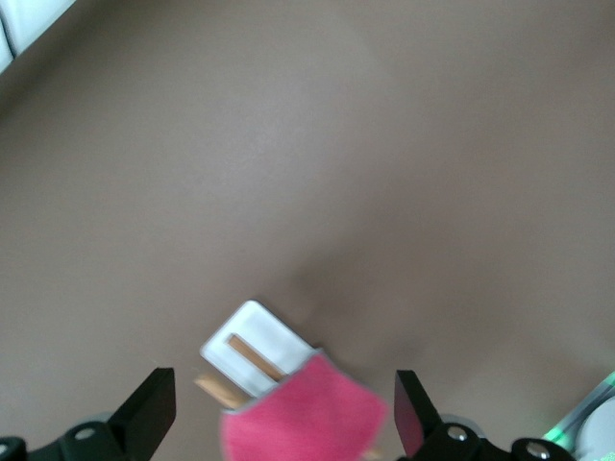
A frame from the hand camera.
How far off is the towel at (307, 415) from the hand's fingertips?
[1] 31 centimetres [2] 15 centimetres [3] 7 centimetres
Answer: [1] 31 centimetres
